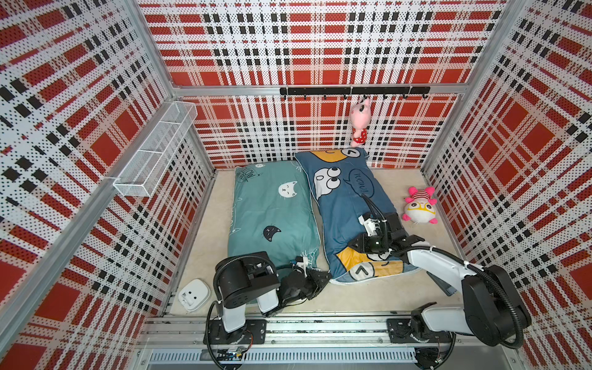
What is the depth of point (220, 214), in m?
1.066
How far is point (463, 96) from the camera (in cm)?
92.3
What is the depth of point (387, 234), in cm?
69.4
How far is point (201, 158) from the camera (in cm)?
116.5
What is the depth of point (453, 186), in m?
1.048
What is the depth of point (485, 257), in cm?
85.7
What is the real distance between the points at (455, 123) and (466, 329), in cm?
85.1
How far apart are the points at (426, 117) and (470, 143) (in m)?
0.220
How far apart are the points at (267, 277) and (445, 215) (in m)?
0.959
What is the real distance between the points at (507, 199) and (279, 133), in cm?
94.5
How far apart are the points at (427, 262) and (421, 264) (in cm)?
2.6
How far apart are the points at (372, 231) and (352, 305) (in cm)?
27.5
